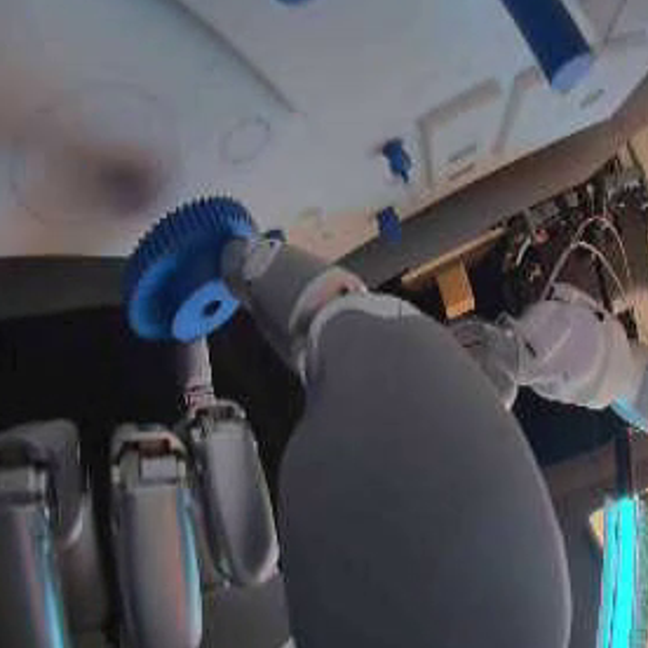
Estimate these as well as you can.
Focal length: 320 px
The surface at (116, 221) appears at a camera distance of 124 millimeters.
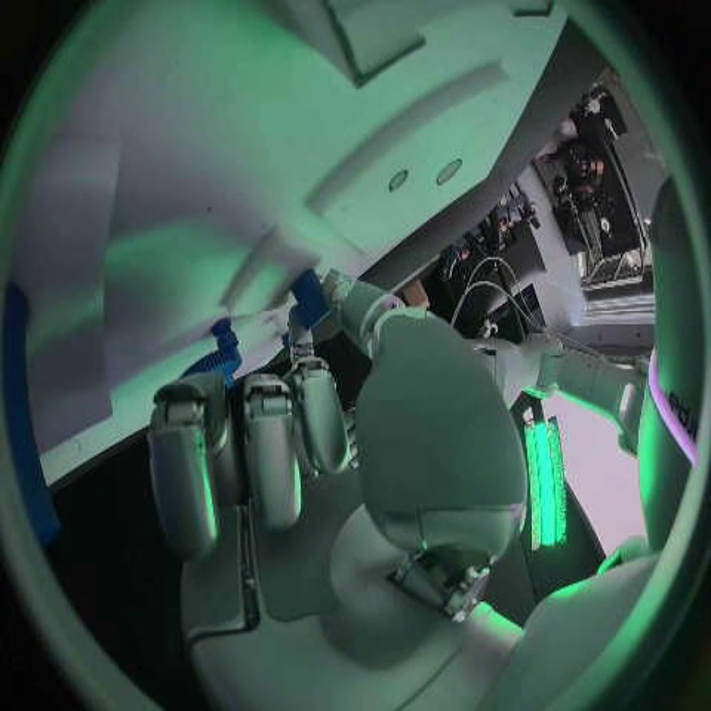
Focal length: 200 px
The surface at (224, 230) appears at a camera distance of 61 millimeters.
